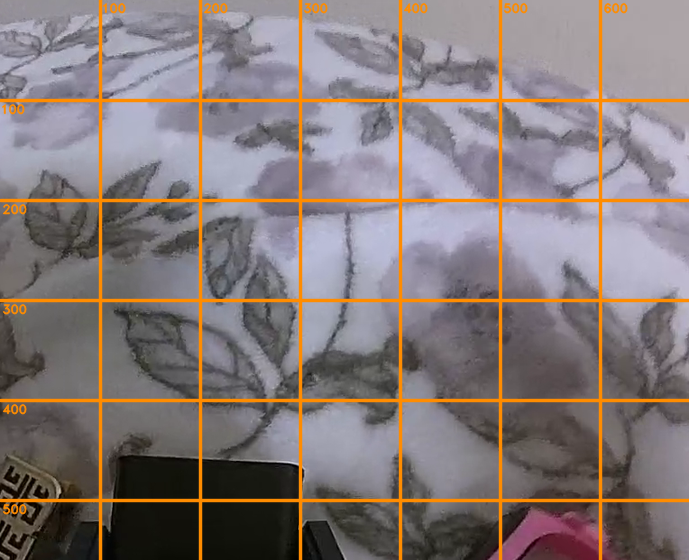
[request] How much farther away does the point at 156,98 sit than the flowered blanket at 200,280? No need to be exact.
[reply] around 6 centimetres
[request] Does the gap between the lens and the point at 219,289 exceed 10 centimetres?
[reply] yep
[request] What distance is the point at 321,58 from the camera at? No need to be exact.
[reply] around 26 centimetres
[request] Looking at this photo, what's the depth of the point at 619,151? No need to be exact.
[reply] around 25 centimetres
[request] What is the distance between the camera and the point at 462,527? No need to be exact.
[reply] around 14 centimetres
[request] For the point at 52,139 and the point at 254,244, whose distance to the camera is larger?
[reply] the point at 52,139
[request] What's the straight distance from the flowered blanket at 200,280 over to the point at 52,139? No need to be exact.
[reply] around 11 centimetres
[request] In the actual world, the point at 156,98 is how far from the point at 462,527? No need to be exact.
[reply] around 21 centimetres
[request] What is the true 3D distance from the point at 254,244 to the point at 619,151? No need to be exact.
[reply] around 19 centimetres
